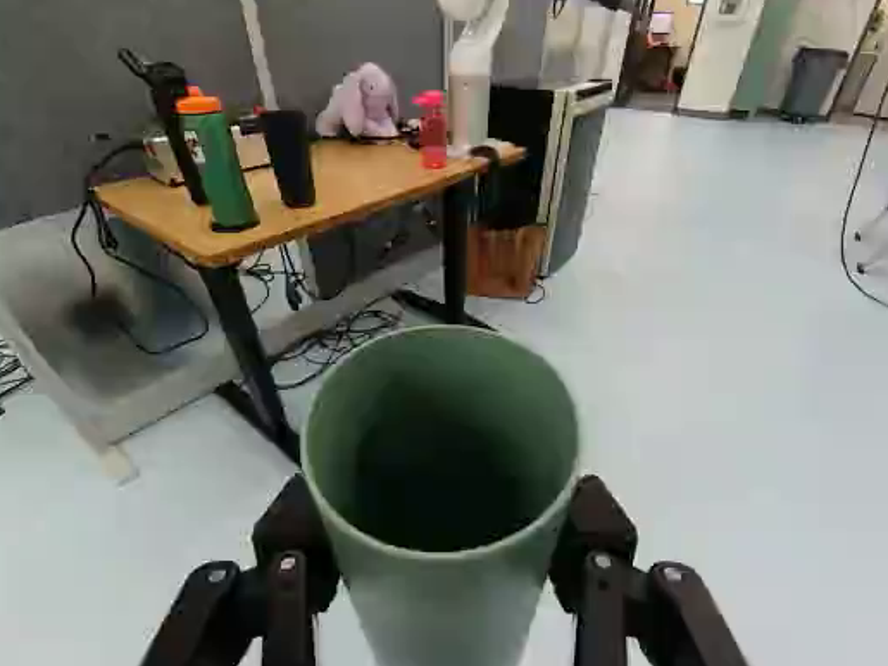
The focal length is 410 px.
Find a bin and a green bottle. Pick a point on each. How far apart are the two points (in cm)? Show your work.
Bin: at (812, 81), depth ≈ 572.2 cm
Green bottle: at (216, 168), depth ≈ 71.0 cm
Gap in the image plane ≈ 679.3 cm
Depth gap = 572.2 - 71.0 = 501.2 cm
Total distance = √(gap in the image plane² + depth gap²) = √(679.3² + 501.2²) = 844.2 cm
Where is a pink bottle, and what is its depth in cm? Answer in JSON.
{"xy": [431, 133], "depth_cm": 106.1}
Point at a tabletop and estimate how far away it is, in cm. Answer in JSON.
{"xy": [333, 197], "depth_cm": 92.9}
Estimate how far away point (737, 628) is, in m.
0.87
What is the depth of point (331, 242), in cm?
165.2
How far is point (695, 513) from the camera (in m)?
1.08
